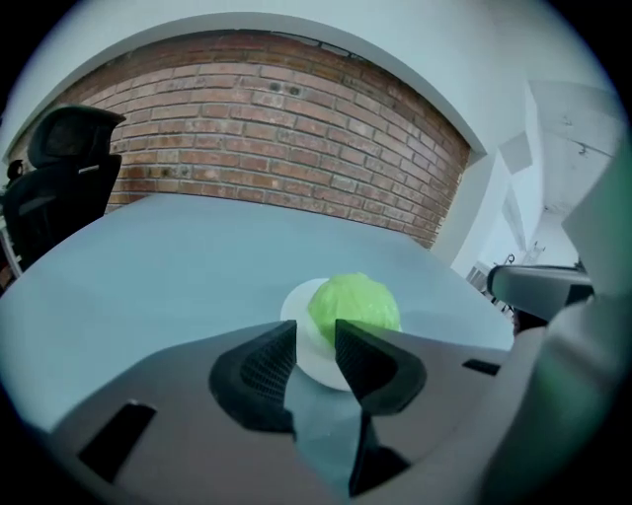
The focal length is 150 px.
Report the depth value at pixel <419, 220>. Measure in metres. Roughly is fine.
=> roughly 0.74 metres
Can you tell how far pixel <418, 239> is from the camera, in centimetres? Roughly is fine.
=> roughly 81 centimetres
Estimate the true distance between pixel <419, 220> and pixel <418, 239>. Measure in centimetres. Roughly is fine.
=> roughly 13 centimetres
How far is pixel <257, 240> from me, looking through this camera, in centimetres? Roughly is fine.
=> roughly 31 centimetres
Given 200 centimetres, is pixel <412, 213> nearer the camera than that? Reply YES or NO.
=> YES
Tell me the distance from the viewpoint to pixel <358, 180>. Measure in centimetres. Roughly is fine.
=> roughly 58 centimetres
